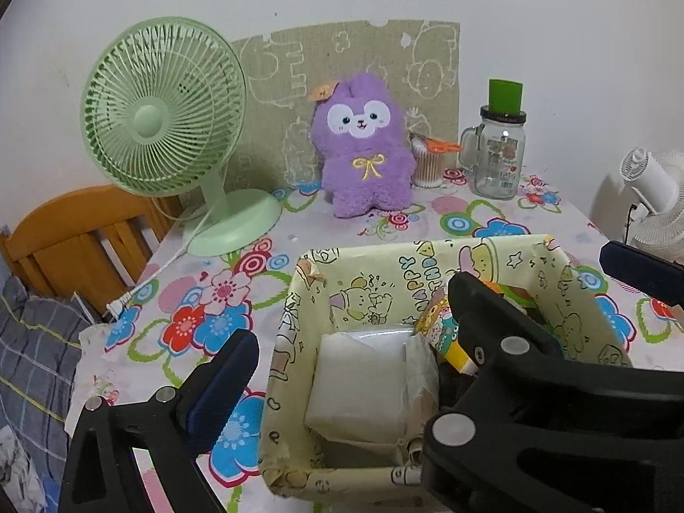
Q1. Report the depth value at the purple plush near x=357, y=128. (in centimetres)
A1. 38.5cm.

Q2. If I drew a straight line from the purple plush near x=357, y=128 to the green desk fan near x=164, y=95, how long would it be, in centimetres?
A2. 25.5cm.

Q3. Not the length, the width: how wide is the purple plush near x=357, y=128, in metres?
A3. 0.122m.

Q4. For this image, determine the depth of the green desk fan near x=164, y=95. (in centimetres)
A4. 20.9cm.

